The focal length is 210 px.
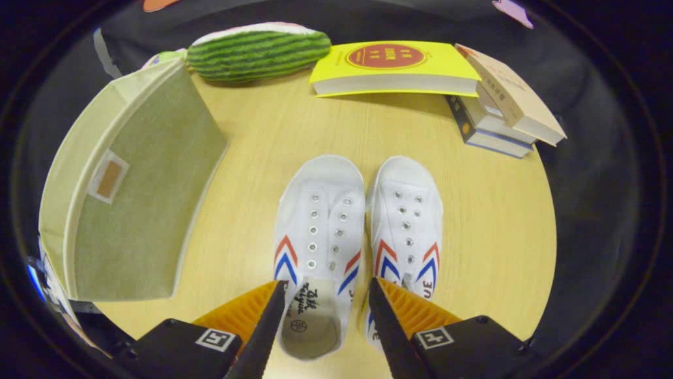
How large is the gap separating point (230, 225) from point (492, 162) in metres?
0.392

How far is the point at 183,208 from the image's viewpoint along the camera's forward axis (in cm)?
20.4

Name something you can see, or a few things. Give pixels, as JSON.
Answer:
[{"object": "closed storage box", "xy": [129, 190]}]

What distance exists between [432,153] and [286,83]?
29.1cm

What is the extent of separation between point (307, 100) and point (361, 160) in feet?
0.526

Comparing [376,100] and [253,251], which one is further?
[376,100]

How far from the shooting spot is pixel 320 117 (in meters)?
0.304

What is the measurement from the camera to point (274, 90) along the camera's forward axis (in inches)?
13.41

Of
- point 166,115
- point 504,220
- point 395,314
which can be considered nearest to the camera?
point 395,314

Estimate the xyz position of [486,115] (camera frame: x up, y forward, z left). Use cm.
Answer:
(12.5, 23.2, -21.4)

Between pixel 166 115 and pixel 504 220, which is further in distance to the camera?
pixel 504 220

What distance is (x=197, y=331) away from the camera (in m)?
0.057

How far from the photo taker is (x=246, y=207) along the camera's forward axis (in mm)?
238

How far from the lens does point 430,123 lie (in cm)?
30.6

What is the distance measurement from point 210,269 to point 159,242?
7.2 cm

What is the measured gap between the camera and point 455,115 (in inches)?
12.25

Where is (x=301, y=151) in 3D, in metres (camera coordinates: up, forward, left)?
(0.059, 0.276, 0.045)

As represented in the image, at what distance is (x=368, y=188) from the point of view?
0.243 m
